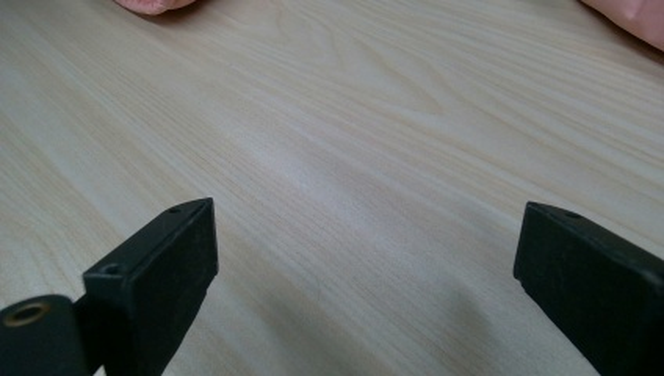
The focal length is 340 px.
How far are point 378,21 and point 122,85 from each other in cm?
14.5

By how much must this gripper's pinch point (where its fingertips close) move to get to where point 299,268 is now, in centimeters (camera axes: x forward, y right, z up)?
(0.9, -2.0, -2.2)

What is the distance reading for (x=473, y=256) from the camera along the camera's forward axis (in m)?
0.123

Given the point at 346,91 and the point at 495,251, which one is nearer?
the point at 495,251

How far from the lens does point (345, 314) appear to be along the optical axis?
0.113 metres

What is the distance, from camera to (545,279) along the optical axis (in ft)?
0.265

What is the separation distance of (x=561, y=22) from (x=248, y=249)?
21.5 cm

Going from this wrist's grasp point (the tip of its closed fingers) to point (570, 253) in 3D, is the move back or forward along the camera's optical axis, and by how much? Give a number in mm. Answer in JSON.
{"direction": "back", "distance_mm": 39}

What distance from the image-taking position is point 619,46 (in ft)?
0.604

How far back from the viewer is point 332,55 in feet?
0.606

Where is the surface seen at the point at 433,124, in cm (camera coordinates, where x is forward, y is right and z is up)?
(15.7, 4.7, 2.9)

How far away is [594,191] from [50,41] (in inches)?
11.34

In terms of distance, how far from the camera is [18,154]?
0.497 ft

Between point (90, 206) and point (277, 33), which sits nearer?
point (90, 206)

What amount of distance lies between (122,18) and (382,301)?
223 mm

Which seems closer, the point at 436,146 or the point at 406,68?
the point at 436,146

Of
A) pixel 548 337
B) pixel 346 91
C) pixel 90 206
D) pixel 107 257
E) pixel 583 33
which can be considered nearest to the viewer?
pixel 107 257

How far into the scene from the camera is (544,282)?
81mm

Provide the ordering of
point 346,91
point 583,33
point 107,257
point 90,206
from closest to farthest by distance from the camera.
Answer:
point 107,257 → point 90,206 → point 346,91 → point 583,33

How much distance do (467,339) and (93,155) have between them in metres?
0.167

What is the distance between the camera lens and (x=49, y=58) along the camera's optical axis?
18.7 centimetres

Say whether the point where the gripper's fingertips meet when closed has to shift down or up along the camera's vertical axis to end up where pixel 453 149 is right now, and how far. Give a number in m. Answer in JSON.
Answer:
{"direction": "up", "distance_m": 0.023}

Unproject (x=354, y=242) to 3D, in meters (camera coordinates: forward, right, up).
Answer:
(0.127, 0.009, -0.020)

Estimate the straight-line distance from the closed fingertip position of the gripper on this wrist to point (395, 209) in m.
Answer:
0.027

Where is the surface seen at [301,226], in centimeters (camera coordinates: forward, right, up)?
(13.1, -1.1, -1.5)

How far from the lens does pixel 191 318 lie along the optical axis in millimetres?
76

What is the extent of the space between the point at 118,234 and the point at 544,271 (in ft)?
0.464
